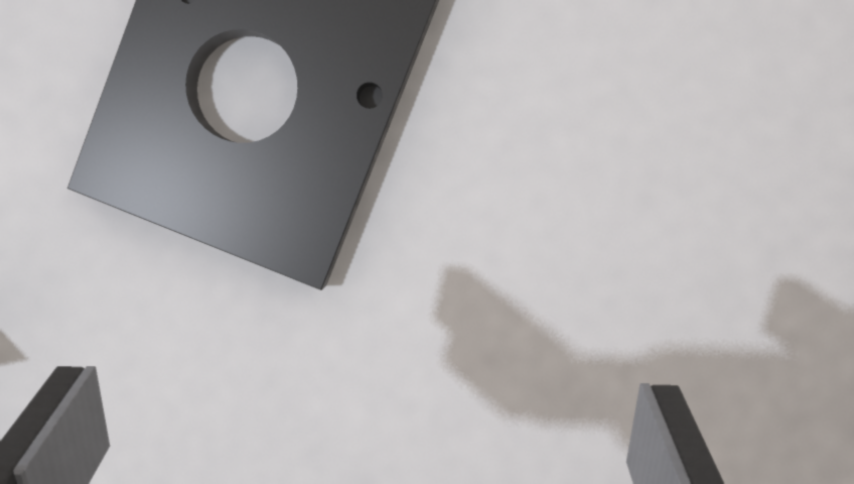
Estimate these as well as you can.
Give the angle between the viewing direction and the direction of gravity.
around 4 degrees
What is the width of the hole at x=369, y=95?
around 10 mm
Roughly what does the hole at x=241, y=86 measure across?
around 42 mm
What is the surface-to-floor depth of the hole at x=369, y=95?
around 12 mm
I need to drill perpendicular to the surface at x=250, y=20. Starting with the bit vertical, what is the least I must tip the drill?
around 0 degrees
